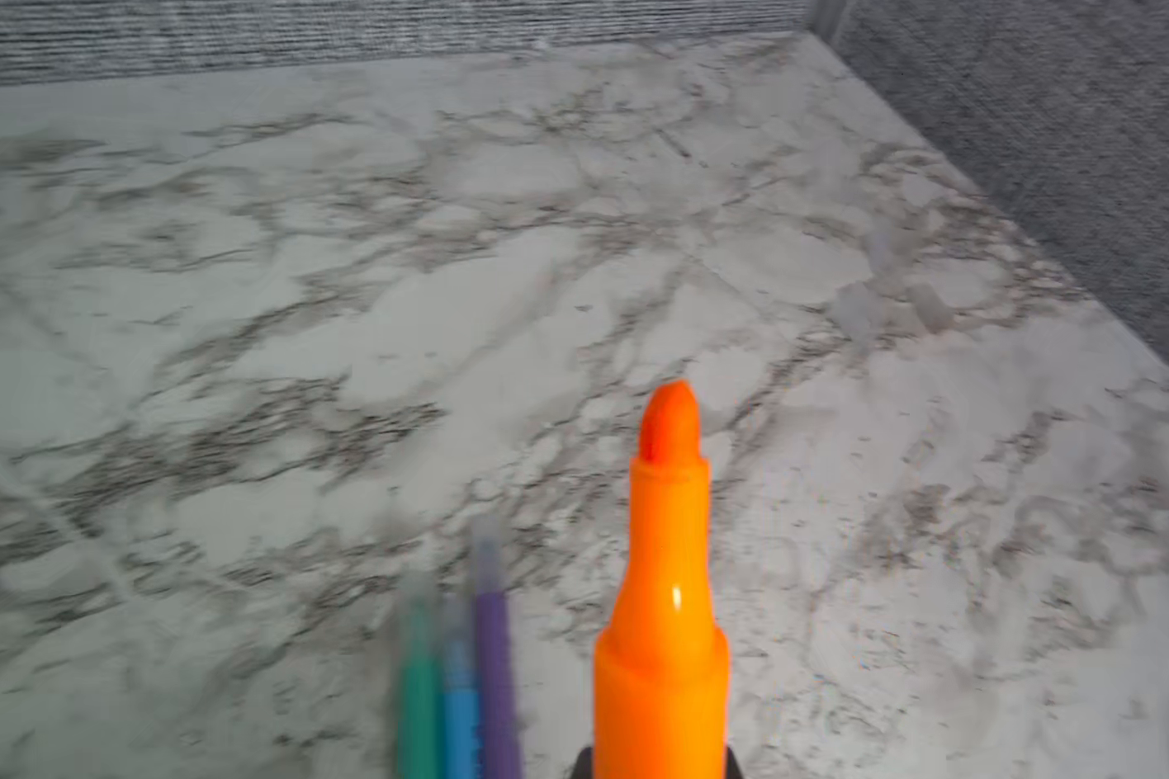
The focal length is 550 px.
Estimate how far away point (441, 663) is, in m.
0.23
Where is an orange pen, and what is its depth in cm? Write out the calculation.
Pixel: (654, 767)
Edges: (594, 660), (728, 662)
Apparent size = √((728 − 594)² + (662 − 660)²) = 134 px
Actual size ≈ 1.4 cm
Depth = focal length × actual size ÷ apparent size = 550 × 1.4 ÷ 134 = 5.7 cm
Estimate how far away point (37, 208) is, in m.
0.30
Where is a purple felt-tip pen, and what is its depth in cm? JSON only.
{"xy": [494, 661], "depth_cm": 23.4}
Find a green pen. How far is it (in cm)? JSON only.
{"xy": [417, 592], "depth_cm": 24.4}
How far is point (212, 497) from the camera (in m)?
0.25
